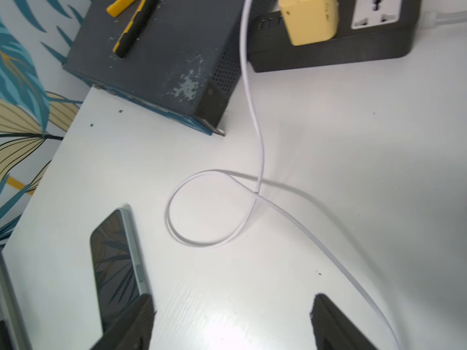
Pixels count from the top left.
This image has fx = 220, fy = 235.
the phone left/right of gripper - Left
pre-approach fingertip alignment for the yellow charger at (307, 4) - 6.0 cm to the right, 12.8 cm up
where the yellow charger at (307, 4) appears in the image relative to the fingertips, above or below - Above
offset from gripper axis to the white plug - 12.6 cm to the right, 12.8 cm up
